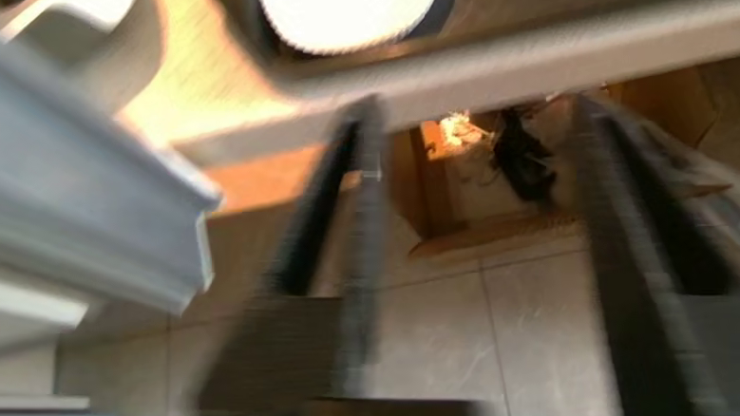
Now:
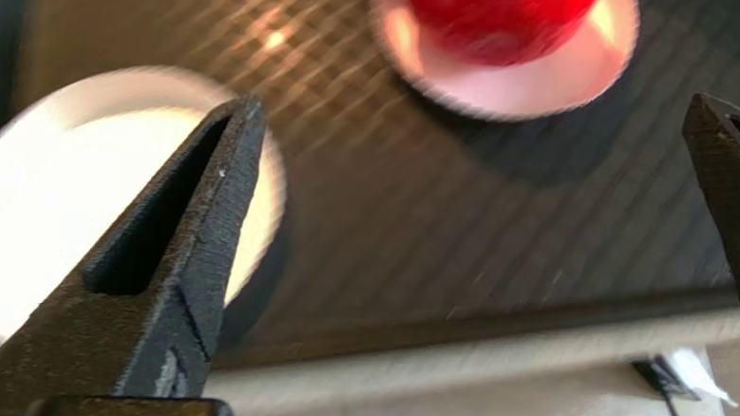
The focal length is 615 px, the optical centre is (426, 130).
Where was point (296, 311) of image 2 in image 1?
[465, 22]
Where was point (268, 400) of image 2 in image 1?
[455, 71]
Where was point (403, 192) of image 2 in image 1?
out of view
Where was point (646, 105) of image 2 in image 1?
out of view
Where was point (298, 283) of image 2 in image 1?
[465, 8]
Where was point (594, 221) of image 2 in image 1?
out of view
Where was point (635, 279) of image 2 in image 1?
out of view
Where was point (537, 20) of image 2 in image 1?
out of view
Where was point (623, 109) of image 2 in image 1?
out of view
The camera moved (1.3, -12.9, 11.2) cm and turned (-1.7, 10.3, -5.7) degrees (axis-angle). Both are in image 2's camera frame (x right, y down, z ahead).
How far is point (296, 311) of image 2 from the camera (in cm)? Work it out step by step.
Match in image 1: (465, 22)
Lens distortion: small
With the camera's turn undone = (465, 22) rotated by (1.7, -10.3, 5.7) degrees = (366, 2)
Parallax in y = 2 - 311 = -309 px
Pixels from centre = 2 - 130 = -128 px
Depth = (focal length * move down - pixels from centre * move ahead) / parallax = (615 * (-12.9) - (-128) * 11.2) / (-309) = (-7933.5 - (-1433.6)) / (-309) = -6499.9 / (-309) = 21.0 cm
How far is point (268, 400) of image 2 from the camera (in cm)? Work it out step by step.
Match in image 1: (455, 71)
Lens distortion: small
With the camera's turn undone = (455, 71) rotated by (1.7, -10.3, 5.7) degrees = (351, 50)
Parallax in y = 50 - 400 = -350 px
Pixels from centre = 50 - 130 = -80 px
Depth = (focal length * move down - pixels from centre * move ahead) / parallax = (615 * (-12.9) - (-80) * 11.2) / (-350) = (-7933.5 - (-896)) / (-350) = -7037.5 / (-350) = 20.1 cm
